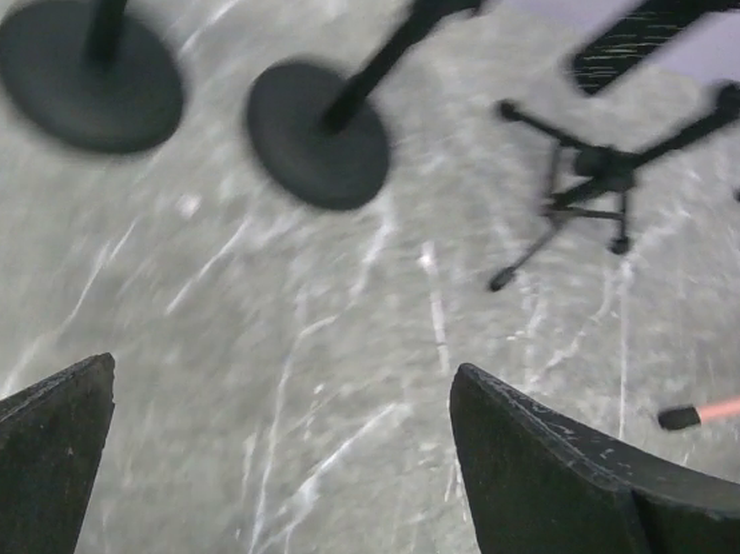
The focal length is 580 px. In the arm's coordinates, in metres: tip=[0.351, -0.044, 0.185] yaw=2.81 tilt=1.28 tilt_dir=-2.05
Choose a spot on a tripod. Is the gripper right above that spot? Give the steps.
Tripod: pixel (611, 166)
Spot straight below the gripper: (137, 441)
Gap right in the picture ≈ 0.301 m
Gap up in the picture ≈ 0.208 m
Picture right, in the arm's axes = (cos(yaw), sin(yaw)) = (cos(2.81), sin(2.81)) = (-0.946, 0.326)
Picture up, in the arm's axes = (-sin(yaw), cos(yaw)) = (-0.326, -0.946)
Move = gap right × picture right + gap up × picture up = 0.301 × (-0.946, 0.326) + 0.208 × (-0.326, -0.946) = (-0.353, -0.099) m
Goal = tip + move = (0.351, -0.044) + (-0.353, -0.099) = (-0.002, -0.143) m
Length of the move = √((-0.353)² + (-0.099)²) = 0.367 m
Lined up (within 0.02 m)? 0.367 ≥ 0.02, so no
